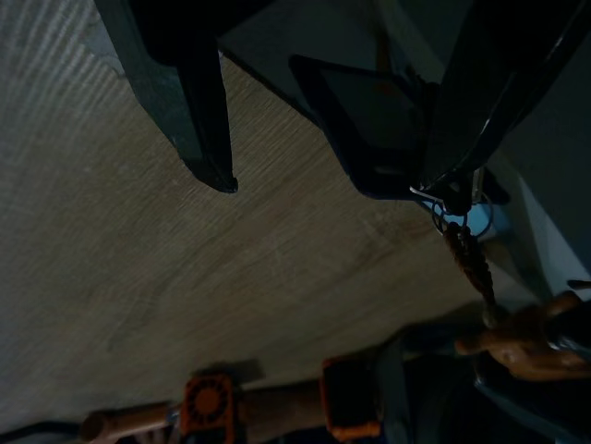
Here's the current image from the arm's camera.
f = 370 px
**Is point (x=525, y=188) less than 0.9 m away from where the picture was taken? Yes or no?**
Yes

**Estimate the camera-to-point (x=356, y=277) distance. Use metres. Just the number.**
0.314

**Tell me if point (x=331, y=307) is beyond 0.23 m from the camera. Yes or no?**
Yes

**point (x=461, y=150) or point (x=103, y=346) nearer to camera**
point (x=461, y=150)

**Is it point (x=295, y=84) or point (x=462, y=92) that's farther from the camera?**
point (x=295, y=84)

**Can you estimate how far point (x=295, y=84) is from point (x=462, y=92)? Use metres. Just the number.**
0.089

